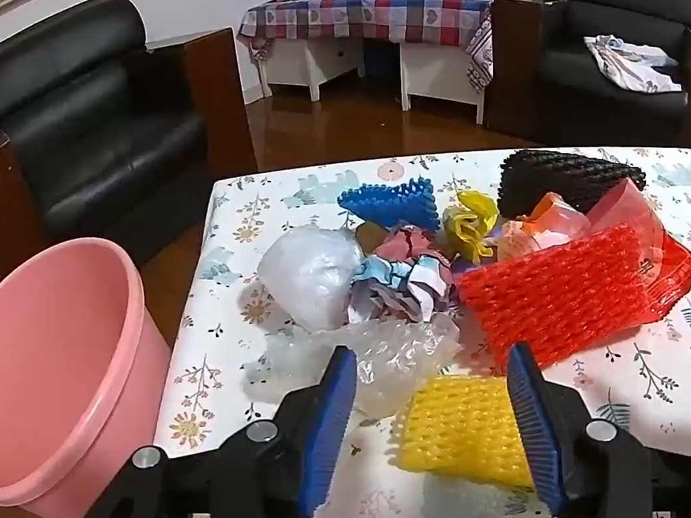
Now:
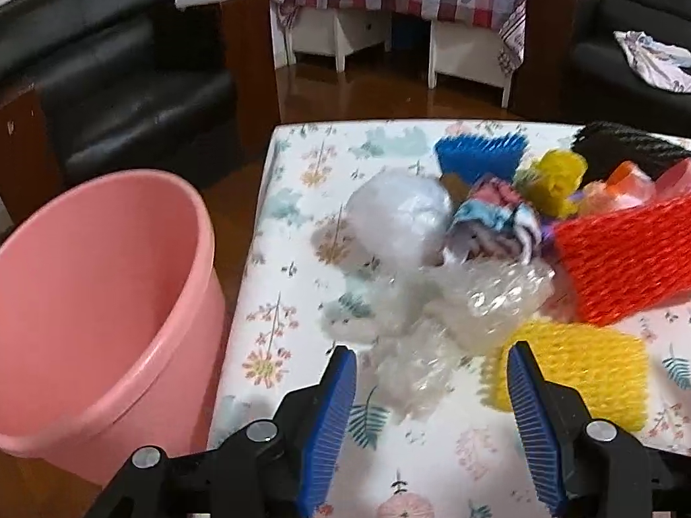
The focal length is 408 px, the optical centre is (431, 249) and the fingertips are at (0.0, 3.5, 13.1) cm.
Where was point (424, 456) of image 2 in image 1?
[329, 516]
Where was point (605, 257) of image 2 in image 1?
[518, 305]
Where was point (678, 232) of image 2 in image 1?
[602, 271]
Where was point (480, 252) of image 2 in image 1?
[384, 309]
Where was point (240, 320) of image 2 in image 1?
[170, 383]
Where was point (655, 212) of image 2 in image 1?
[573, 251]
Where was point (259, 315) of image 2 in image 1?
[186, 377]
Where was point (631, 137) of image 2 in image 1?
[560, 162]
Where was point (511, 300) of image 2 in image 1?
[404, 363]
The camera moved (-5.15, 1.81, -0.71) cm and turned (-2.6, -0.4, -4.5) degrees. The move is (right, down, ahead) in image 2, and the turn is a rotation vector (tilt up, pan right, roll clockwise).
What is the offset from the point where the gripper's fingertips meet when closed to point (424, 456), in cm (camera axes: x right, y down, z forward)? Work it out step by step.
Match in image 1: (329, 516)
Lens distortion: too large to triangulate
Depth by eye ≈ 16.6 cm
Right of the camera ≈ -0.3 cm
Down from the camera ≈ 9.3 cm
From the fingertips = (right, down, depth) - fingertips = (-0.3, 9.3, 16.6) - (0.0, 3.5, 13.1) = (-0.3, 5.8, 3.5) cm
Would the fingertips close on that exact spot? no
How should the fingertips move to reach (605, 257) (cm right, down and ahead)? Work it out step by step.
Match in image 1: (518, 305)
Lens distortion: too large to triangulate
Depth by eye ≈ 20.5 cm
Right of the camera ≈ 9.3 cm
Down from the camera ≈ 0.4 cm
From the fingertips = (right, down, depth) - fingertips = (9.3, 0.4, 20.5) - (0.0, 3.5, 13.1) = (9.3, -3.1, 7.4) cm
Would the fingertips close on that exact spot? no
